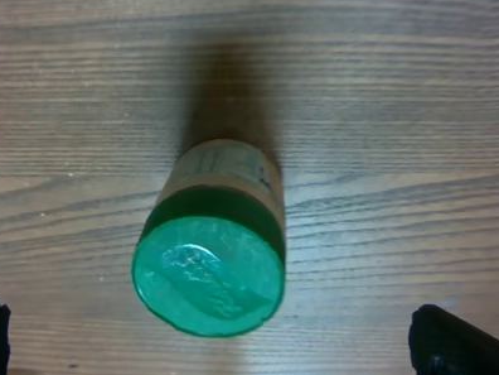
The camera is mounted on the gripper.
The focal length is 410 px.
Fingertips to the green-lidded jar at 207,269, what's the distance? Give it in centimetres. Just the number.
7.2
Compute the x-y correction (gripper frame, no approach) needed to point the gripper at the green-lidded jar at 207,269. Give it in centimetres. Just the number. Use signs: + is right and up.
(-0.5, -3.3)
